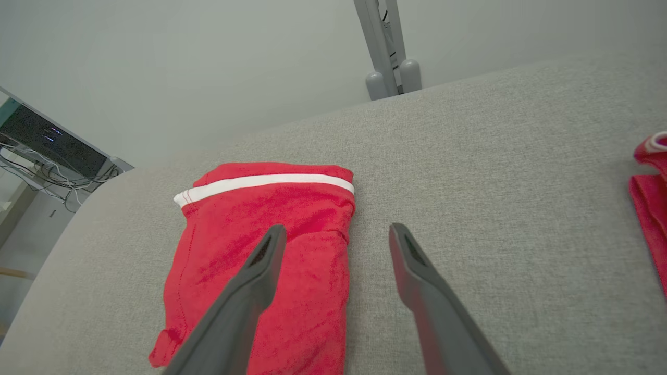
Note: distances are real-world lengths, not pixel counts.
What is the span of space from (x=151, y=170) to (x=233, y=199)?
0.356 m

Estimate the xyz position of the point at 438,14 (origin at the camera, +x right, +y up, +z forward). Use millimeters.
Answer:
(191, 349, 453)

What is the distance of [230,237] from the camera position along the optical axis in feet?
0.696

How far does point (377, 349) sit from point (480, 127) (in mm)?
205

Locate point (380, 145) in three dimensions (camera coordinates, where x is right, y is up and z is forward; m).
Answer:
(0.049, 0.064, 0.264)

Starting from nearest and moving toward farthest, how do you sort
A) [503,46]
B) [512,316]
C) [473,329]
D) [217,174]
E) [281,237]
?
[473,329] < [281,237] < [512,316] < [217,174] < [503,46]

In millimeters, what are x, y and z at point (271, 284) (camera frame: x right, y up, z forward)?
(-21, -26, 87)

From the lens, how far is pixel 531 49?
47.2 centimetres

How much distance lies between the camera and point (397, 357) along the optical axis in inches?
6.28

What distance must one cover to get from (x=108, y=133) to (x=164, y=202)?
2.409 ft

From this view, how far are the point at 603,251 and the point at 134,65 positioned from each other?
879mm

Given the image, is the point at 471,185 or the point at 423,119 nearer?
the point at 471,185

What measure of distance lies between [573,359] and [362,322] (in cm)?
11.8

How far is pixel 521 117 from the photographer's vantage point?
0.720ft

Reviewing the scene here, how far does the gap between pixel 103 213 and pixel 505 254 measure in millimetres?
599

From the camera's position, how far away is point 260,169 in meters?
0.233

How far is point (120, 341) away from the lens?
0.860 ft

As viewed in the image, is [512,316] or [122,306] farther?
[122,306]

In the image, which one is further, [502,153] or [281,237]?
[502,153]

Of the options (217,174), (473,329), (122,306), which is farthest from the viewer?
(122,306)

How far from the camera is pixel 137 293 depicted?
0.289 metres

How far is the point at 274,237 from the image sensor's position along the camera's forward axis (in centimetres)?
9.8

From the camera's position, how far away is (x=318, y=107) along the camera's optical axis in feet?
2.143
